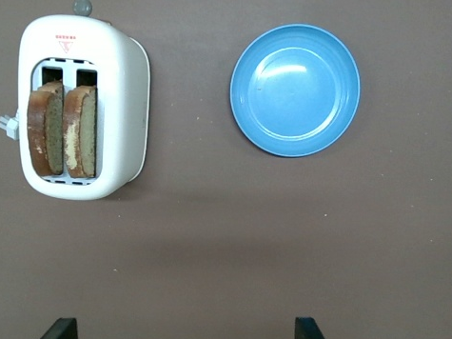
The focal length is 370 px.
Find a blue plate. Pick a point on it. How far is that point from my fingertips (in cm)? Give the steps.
Where the fingertips would meet: at (187, 325), depth ≈ 16.4 cm
Blue plate: at (295, 82), depth ≈ 57.6 cm
Ahead = object depth − fingertip depth = 57.6 − 16.4 = 41.2 cm
Right of the fingertips ≈ 14.3 cm
Down from the fingertips ≈ -22.4 cm
Straight-line distance = √(ahead² + right² + down²) = √(41.2² + 14.3² + (-22.4)²) = 49.0 cm
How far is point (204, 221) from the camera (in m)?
0.63
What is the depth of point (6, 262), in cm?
65.7
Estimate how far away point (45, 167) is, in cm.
41.8
